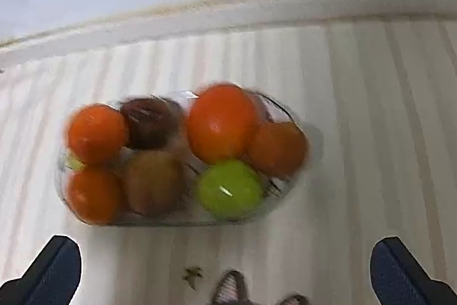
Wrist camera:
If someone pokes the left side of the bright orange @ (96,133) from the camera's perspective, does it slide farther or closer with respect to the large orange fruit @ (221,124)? Closer.
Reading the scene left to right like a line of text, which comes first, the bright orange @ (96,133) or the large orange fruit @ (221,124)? The bright orange.
